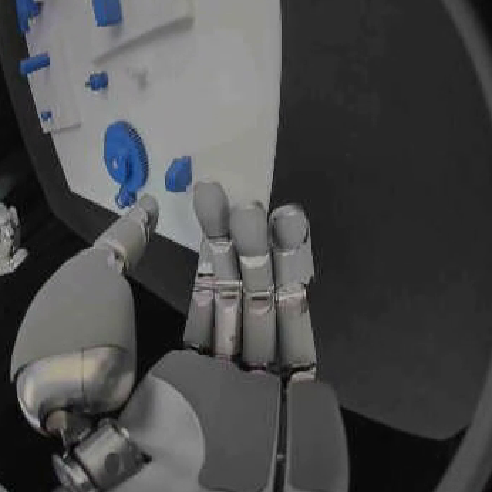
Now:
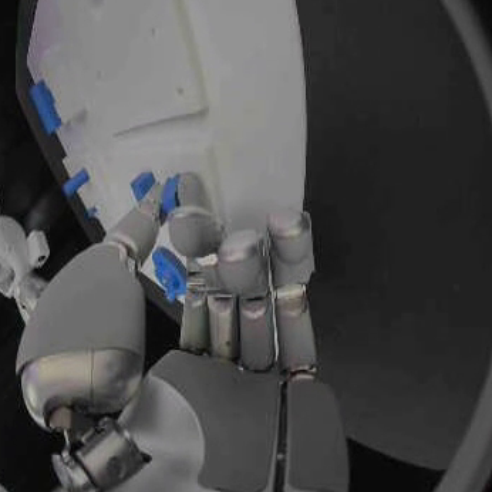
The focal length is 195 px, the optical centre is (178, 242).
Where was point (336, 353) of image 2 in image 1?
[348, 220]
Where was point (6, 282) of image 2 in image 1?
out of view
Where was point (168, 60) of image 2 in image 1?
out of view
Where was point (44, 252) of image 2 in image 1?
out of view
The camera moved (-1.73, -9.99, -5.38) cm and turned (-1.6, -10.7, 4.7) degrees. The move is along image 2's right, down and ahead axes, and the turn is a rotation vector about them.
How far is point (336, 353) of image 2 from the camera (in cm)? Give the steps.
Same point in image 1: (348, 220)
Lens distortion: too large to triangulate
Depth by eye: about 12.5 cm
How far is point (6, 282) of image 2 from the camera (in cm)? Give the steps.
Same point in image 1: out of view, so can't triangulate
Depth by eye: about 27.4 cm
